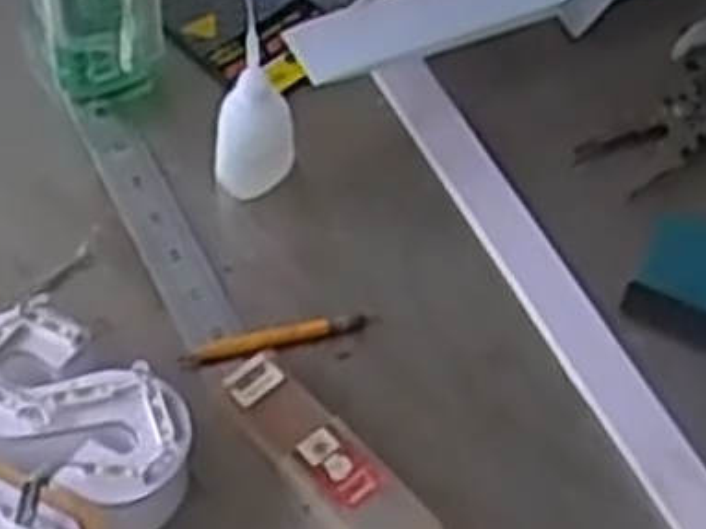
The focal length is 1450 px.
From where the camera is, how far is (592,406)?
2.331 feet

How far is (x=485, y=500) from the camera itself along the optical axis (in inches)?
26.32

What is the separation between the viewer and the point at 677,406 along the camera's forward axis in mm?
710

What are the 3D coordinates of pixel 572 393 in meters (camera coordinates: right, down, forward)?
(0.105, 0.062, 0.694)

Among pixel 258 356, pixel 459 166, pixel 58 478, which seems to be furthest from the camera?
pixel 459 166

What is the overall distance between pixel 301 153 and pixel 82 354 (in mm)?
194

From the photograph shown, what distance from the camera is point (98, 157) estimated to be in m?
0.771

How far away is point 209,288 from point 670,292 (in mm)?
236

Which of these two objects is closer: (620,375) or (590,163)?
(620,375)

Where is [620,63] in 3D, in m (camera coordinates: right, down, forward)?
(0.157, -0.118, 0.843)

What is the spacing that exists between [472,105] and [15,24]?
10.45 inches

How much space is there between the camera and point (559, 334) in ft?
2.383

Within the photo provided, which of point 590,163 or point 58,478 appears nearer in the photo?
point 58,478

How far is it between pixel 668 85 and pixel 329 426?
0.306 m

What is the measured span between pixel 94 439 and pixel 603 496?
0.754 feet

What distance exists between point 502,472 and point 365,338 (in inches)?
3.85

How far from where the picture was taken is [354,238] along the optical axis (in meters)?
0.758

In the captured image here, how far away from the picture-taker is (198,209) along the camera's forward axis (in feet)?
2.512

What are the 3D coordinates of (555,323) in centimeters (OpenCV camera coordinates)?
(10.2, 3.0, 72.9)

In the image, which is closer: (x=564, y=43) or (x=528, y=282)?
(x=528, y=282)

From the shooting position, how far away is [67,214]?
0.754 meters

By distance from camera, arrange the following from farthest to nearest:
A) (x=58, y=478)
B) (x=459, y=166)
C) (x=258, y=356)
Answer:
(x=459, y=166), (x=258, y=356), (x=58, y=478)

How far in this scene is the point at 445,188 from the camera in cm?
77.5
